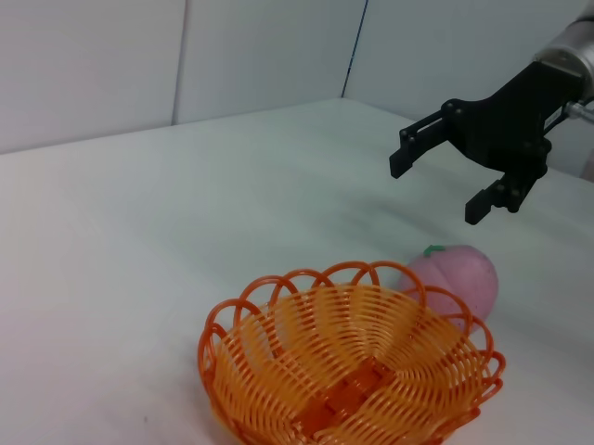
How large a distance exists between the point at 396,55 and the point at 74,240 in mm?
564

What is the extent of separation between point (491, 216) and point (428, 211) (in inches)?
2.58

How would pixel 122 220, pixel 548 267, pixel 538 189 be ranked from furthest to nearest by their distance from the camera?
pixel 538 189 → pixel 548 267 → pixel 122 220

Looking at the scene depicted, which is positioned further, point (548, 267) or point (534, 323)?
point (548, 267)

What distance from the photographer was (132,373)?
0.264 meters

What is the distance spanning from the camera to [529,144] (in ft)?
1.130

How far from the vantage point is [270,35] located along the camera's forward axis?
0.629 metres

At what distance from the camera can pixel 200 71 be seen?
56.6 centimetres

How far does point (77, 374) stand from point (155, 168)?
0.245 m

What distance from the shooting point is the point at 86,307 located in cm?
29.9

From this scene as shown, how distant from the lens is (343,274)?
0.381m

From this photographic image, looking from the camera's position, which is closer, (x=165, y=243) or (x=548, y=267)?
(x=165, y=243)

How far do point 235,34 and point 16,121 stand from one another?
0.793 ft

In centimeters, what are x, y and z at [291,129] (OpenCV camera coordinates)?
(0.1, -11.0, 64.7)

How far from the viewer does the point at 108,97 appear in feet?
1.608

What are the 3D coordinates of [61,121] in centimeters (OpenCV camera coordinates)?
(-18.7, -8.4, 46.5)

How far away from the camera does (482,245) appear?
0.469m

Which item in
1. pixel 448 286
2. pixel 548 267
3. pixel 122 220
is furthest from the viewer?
pixel 548 267

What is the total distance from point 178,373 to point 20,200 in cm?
19.2

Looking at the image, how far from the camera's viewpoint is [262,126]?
63.5 centimetres

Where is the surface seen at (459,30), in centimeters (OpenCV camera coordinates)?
(21.7, -25.1, 73.2)

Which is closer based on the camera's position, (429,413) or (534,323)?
(429,413)

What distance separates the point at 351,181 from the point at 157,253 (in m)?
0.236
